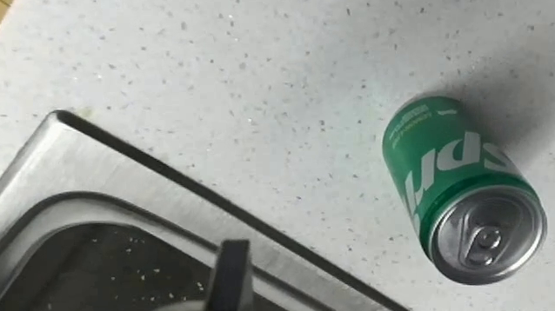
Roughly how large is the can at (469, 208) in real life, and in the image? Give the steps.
Physical size ≈ 10.7 cm
Opposite edges: (394, 113), (517, 269)
Size in the image = sqrt((517 - 394)^2 + (269 - 113)^2) = 199 px
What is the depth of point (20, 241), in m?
0.389
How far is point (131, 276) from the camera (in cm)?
42.3
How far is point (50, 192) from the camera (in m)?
0.368
